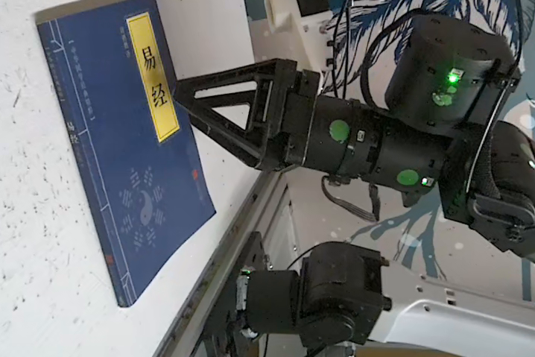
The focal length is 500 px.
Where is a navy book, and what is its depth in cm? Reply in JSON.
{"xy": [107, 51], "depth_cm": 34.7}
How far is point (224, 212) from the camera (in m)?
0.561
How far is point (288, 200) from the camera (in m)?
0.837
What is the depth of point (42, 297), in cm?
27.9
